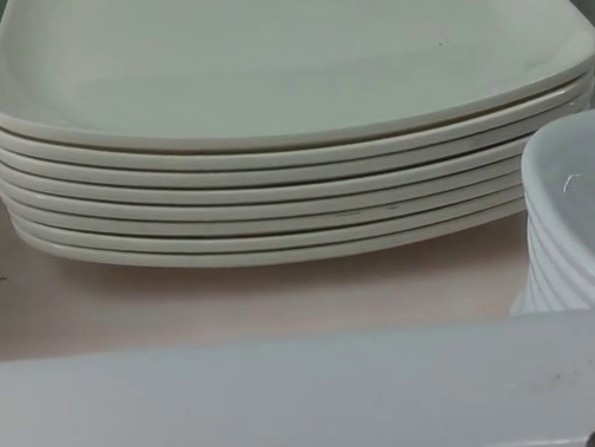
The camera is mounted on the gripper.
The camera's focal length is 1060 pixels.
Ranking the surface at 301,356 and the surface at 368,244 by depth, the farther comes out as the surface at 368,244.
The depth of the surface at 389,125 is thirty-five centimetres.
From the viewpoint of this photo, the surface at 44,390 is fifteen centimetres away.
